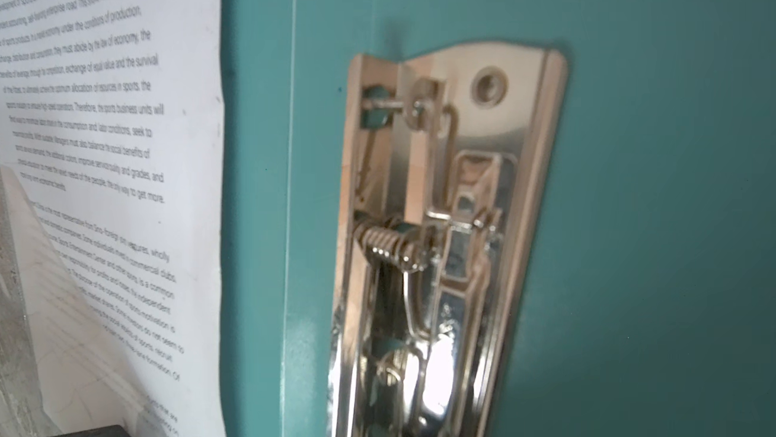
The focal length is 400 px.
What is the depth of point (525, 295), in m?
0.068
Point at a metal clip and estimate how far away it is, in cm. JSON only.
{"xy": [453, 115], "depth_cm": 6.8}
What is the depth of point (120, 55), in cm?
12.7
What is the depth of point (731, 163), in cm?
5.0
